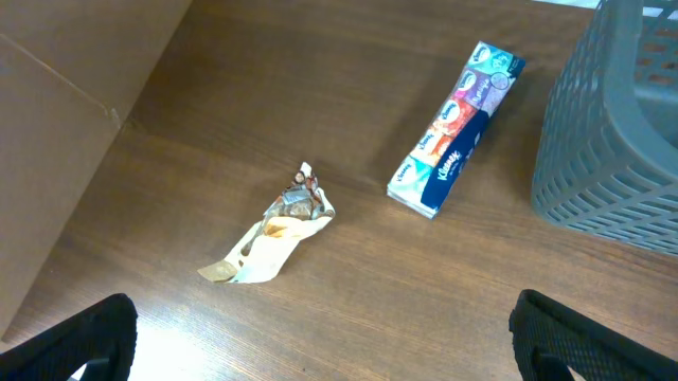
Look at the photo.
1. If the two vertical halves of the frame changed places, would the part of the basket seen at (606, 169) be found to the left of the centre line?
Yes
2. Would a gripper starting at the left edge of the image have less or more risk of hitting the basket seen at (606, 169) than one at the right edge?
Less
